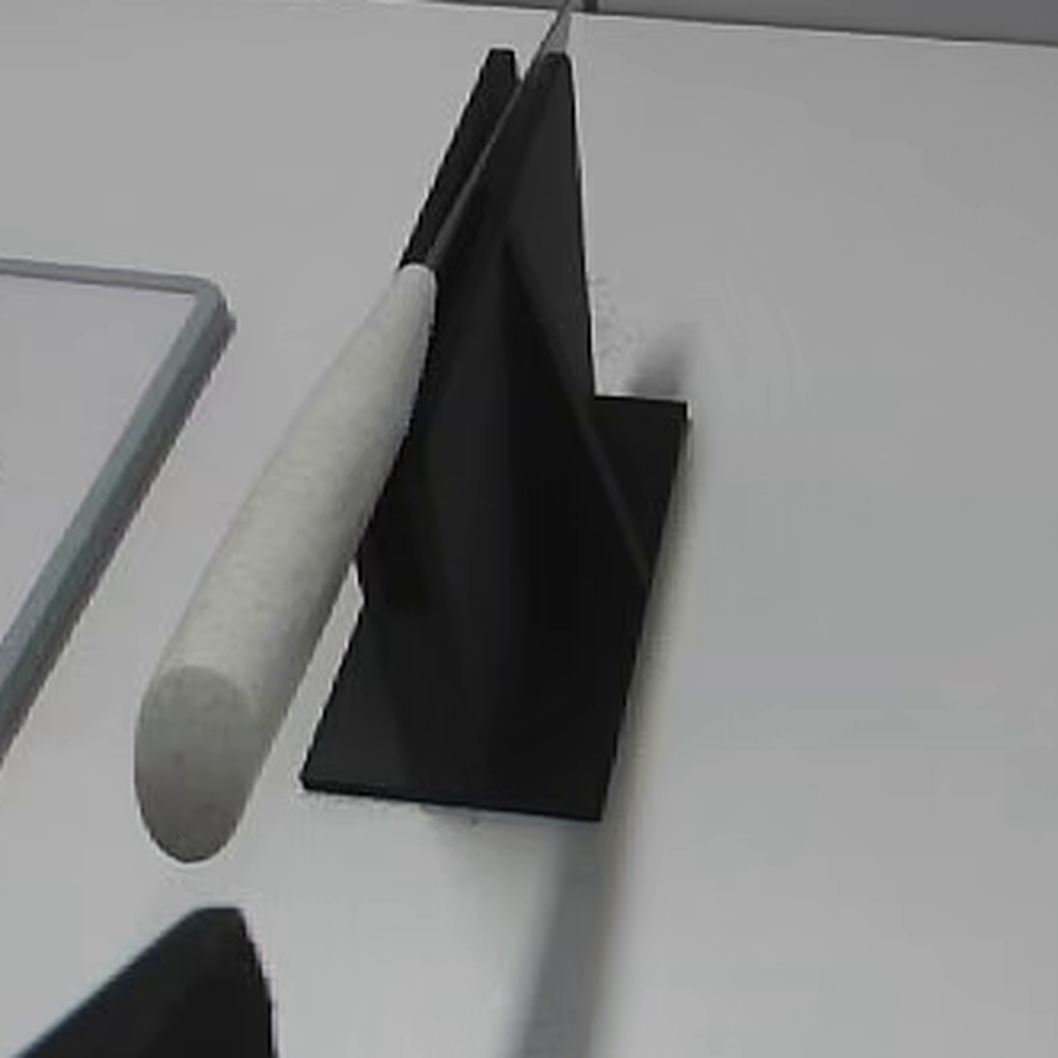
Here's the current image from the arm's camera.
The real-world width of the handle is close to 2.0 cm.
The distance from the camera to the handle is 25.5 cm.
